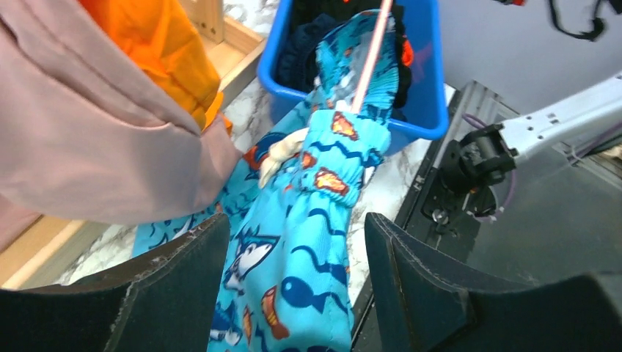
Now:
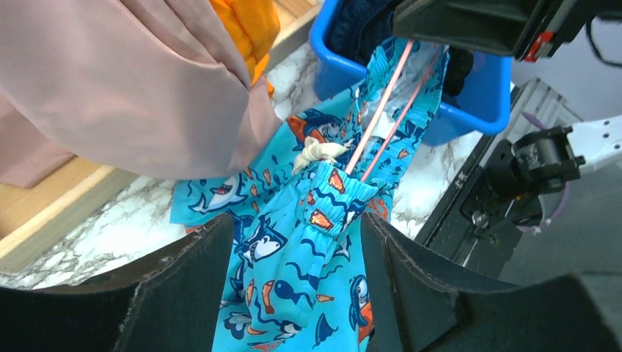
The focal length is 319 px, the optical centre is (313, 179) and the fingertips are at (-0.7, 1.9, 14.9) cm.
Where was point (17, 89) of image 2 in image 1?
out of view
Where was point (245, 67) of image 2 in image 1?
[192, 120]
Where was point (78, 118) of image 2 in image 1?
[45, 184]
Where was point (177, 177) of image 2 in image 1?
[147, 220]
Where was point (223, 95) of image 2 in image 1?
[176, 147]
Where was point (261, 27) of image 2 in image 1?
[201, 85]
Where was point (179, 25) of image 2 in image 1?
[126, 101]
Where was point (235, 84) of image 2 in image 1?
[185, 136]
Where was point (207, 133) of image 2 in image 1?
[168, 179]
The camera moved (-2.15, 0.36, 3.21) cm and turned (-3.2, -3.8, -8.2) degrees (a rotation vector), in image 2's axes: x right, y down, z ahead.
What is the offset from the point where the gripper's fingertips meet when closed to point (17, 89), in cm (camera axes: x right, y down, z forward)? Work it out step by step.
In image 1: out of view, so can't triangulate
Depth ≈ 18.0 cm
Right of the camera ≈ -16.9 cm
Down from the camera ≈ -5.2 cm
Offset = (right, down, depth) - fingertips = (-16.9, -5.2, 18.0) - (-0.7, 1.9, 14.9) = (-16.2, -7.1, 3.1) cm
Would the fingertips close on that exact spot? no
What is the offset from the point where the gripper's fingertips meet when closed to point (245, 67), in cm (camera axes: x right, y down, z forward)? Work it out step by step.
In image 1: (192, 120)
Lens distortion: small
With the camera's turn undone = (192, 120) rotated by (3.2, 3.8, 8.2) degrees = (225, 88)
Parallax in y = 88 - 67 = 21 px
Pixels from centre = 88 - 179 = -91 px
Depth = (focal length * move down - pixels from centre * move ahead) / parallax = (319 * 0.36 - (-91) * 3.21) / 21 = (114.84 - (-292.11)) / 21 = 406.95 / 21 = 19.4 cm
Right of the camera = (x - centre x) * depth / focal length = (245 - 313) * 19.4 / 319 = -4.1 cm
Down from the camera = (y - centre y) * depth / focal length = (67 - 179) * 19.4 / 319 = -6.8 cm
Offset = (right, down, depth) - fingertips = (-4.1, -6.8, 19.4) - (-0.7, 1.9, 14.9) = (-3.4, -8.7, 4.5) cm
Would the fingertips close on that exact spot? no
